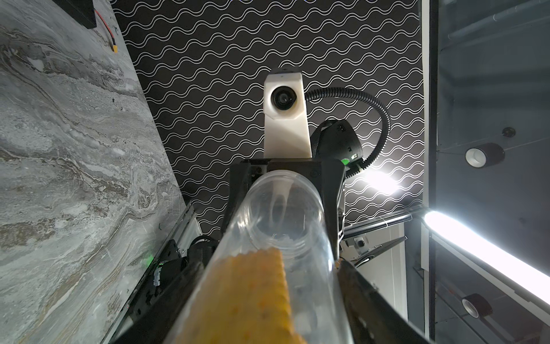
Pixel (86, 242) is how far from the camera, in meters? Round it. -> 0.31
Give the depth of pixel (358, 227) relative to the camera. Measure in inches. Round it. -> 31
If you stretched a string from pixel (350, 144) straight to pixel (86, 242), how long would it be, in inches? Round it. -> 17
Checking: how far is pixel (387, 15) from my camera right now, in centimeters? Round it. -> 62
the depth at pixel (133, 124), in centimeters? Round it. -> 50
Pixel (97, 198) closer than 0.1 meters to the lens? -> No.
